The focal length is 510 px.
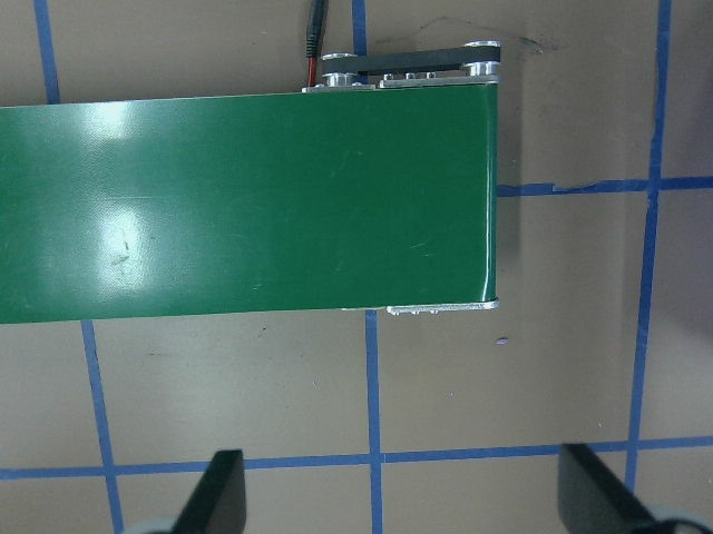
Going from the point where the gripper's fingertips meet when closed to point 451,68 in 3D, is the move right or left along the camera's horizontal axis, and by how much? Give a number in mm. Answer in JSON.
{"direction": "right", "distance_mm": 49}

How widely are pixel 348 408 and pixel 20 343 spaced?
291 millimetres

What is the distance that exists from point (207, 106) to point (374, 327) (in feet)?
0.73

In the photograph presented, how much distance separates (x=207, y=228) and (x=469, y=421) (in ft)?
0.94

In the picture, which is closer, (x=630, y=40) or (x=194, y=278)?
(x=194, y=278)

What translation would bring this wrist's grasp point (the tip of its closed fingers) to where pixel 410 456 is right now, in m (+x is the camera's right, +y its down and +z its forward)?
(0.033, 0.119, 0.316)

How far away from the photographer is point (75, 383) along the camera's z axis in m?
0.45

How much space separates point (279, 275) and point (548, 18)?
0.29 m

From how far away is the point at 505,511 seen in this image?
490 mm

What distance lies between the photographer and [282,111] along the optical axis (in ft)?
1.14

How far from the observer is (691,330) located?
1.498 feet

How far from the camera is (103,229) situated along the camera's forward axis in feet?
1.18

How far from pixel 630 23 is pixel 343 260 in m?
0.29

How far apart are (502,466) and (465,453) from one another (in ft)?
0.13

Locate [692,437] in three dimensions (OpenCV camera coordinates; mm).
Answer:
(308, 163, 479)

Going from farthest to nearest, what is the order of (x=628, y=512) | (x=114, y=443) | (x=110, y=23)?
(x=114, y=443) → (x=110, y=23) → (x=628, y=512)

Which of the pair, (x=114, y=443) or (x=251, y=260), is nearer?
(x=251, y=260)

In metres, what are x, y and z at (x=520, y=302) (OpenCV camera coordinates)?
(0.137, 0.033, 0.448)

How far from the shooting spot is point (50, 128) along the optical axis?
34.6 cm

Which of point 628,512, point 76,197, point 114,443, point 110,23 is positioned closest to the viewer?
point 628,512

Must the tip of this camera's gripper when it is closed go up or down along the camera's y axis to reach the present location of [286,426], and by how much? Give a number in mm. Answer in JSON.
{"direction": "down", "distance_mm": 88}

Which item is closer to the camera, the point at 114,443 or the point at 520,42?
the point at 520,42

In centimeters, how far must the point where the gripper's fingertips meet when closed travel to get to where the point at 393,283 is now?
21.4

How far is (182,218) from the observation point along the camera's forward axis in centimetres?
35.9

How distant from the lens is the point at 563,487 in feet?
0.47

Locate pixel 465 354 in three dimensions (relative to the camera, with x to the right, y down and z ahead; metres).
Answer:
(0.090, 0.080, 0.457)

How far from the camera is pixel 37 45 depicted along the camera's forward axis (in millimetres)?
396
